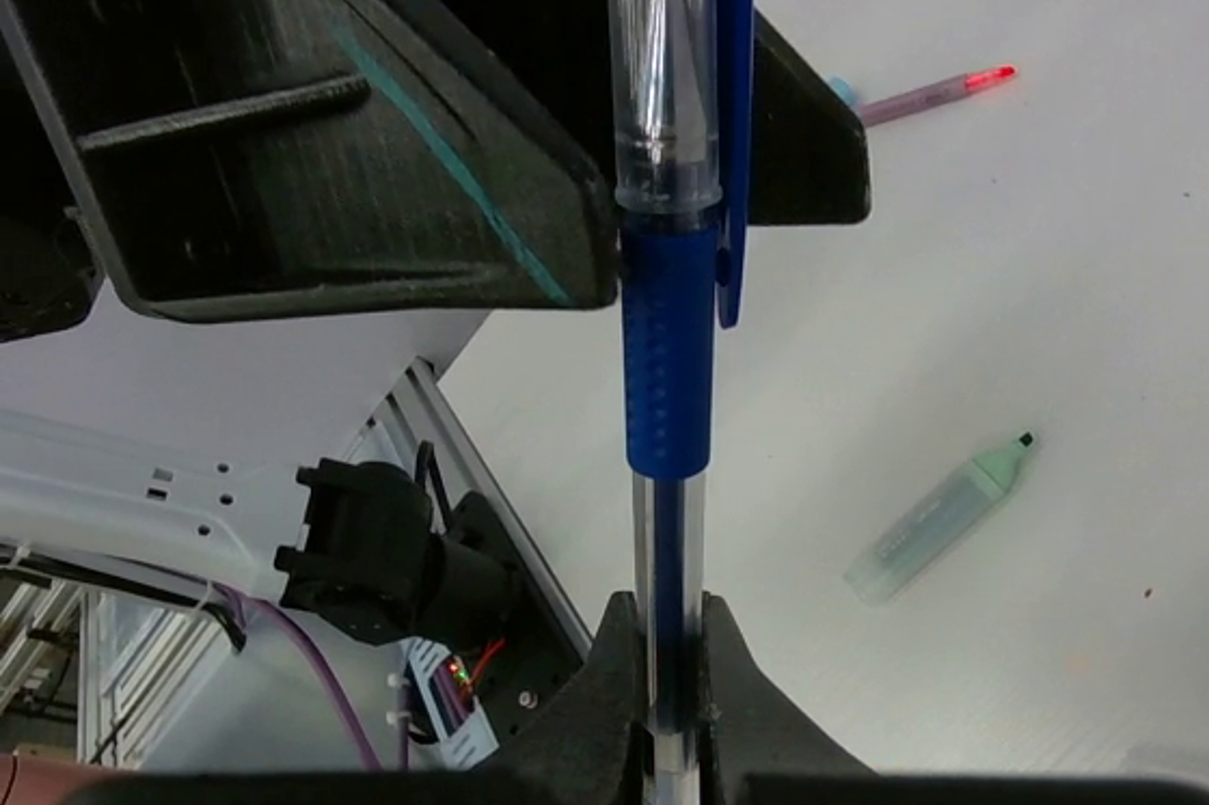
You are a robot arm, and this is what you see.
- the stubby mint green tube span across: 0.024m
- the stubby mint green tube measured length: 0.104m
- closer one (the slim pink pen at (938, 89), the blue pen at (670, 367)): the blue pen
